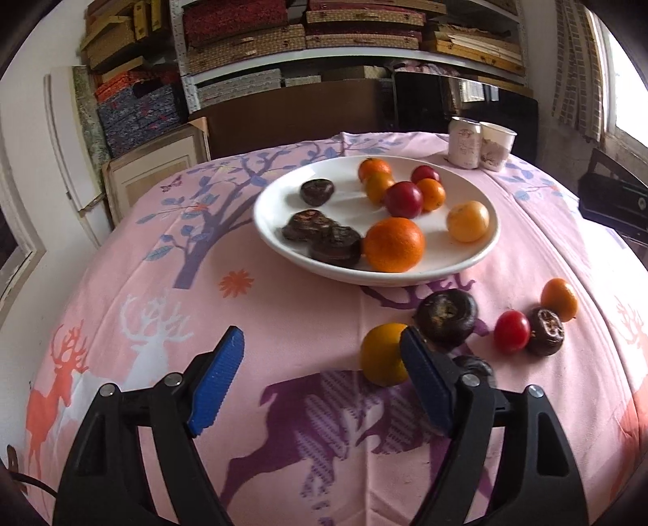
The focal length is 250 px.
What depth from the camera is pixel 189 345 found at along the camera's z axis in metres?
0.17

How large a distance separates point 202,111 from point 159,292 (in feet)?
3.50

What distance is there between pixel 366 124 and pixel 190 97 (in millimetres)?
836

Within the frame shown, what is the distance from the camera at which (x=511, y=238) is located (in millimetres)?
220

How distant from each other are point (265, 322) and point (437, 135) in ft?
2.02

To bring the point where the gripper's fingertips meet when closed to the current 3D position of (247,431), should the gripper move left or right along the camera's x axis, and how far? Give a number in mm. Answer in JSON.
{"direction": "left", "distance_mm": 44}

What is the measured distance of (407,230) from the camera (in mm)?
168

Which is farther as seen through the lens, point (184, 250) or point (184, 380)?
point (184, 250)

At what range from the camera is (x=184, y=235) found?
0.948 ft

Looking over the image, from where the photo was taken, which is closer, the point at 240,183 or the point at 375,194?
the point at 375,194

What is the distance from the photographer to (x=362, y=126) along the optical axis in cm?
99.6

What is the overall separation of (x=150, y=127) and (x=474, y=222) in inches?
56.17

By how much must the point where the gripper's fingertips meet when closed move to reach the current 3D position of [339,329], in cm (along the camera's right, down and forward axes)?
(1.3, 1.0, 4.0)

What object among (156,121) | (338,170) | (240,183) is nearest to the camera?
(338,170)

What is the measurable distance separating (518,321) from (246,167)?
47.8 centimetres

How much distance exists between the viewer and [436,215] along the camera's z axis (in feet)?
0.82

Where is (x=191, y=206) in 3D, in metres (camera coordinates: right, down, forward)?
(-0.210, -0.098, 0.360)

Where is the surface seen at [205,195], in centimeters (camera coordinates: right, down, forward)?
(-19.4, -12.1, 37.9)

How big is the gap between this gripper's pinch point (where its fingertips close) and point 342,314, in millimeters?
52

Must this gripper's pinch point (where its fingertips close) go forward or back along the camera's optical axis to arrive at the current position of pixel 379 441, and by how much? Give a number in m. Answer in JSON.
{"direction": "back", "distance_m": 0.019}

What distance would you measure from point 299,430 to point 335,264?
0.398ft

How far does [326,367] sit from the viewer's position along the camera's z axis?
150 mm

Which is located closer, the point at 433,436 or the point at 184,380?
the point at 184,380

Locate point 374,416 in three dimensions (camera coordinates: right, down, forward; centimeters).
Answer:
(3.1, 8.7, 12.3)

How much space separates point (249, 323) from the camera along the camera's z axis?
0.18 meters

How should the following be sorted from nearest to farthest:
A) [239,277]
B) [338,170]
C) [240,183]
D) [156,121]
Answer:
[239,277] < [338,170] < [240,183] < [156,121]

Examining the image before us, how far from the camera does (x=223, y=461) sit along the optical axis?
105 millimetres
